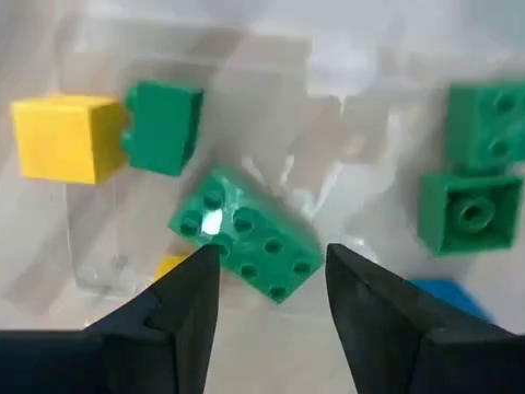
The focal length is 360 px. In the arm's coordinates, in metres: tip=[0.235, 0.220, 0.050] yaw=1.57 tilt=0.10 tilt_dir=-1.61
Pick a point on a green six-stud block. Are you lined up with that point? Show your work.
Green six-stud block: at (247, 236)
Spot straight below the gripper: (277, 224)
Error right in the image ≈ -0.012 m
Error up in the image ≈ -0.005 m
Image right, in the arm's axes = (cos(yaw), sin(yaw)) = (cos(1.57), sin(1.57)) = (0.001, 1.000)
Image up, in the arm's axes = (-sin(yaw), cos(yaw)) = (-1.000, 0.001)
Move = error right × image right + error up × image up = -0.012 × (0.001, 1.000) + (-0.005) × (-1.000, 0.001) = (0.005, -0.012) m
Goal = tip + move = (0.235, 0.220) + (0.005, -0.012) = (0.240, 0.208) m
Length of the move = √(0.005² + (-0.012)²) = 0.013 m
Lined up (within 0.02 m)? 0.013 < 0.02, so yes
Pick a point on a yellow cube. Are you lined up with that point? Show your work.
Yellow cube: at (66, 138)
Spot straight below the gripper: (277, 224)
Error right in the image ≈ -0.075 m
Error up in the image ≈ 0.034 m
Image right, in the arm's axes = (cos(yaw), sin(yaw)) = (cos(1.57), sin(1.57)) = (0.001, 1.000)
Image up, in the arm's axes = (-sin(yaw), cos(yaw)) = (-1.000, 0.001)
Move = error right × image right + error up × image up = -0.075 × (0.001, 1.000) + 0.034 × (-1.000, 0.001) = (-0.034, -0.075) m
Goal = tip + move = (0.235, 0.220) + (-0.034, -0.075) = (0.201, 0.145) m
Length of the move = √((-0.034)² + (-0.075)²) = 0.082 m
Lined up (within 0.02 m)? 0.082 ≥ 0.02, so no
